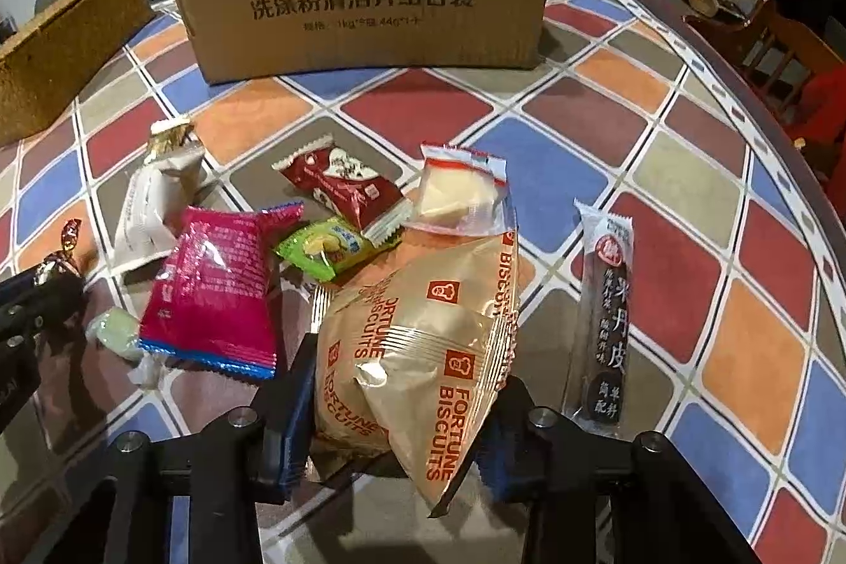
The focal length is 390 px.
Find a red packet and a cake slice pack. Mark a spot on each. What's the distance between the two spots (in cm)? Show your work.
Red packet: at (347, 181), depth ≈ 15.7 cm
Cake slice pack: at (462, 194), depth ≈ 16.3 cm
Gap across the image ≈ 4.8 cm
Depth gap = 16.3 - 15.7 = 0.6 cm
Distance = sqrt(gap across the image^2 + depth gap^2) = sqrt(4.8^2 + 0.6^2) = 4.8 cm
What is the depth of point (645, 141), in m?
0.197
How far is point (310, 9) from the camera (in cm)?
20.4
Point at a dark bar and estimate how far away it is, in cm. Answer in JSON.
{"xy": [608, 321], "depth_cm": 11.9}
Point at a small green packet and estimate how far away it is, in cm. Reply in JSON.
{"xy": [322, 245], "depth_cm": 14.2}
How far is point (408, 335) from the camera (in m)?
0.077
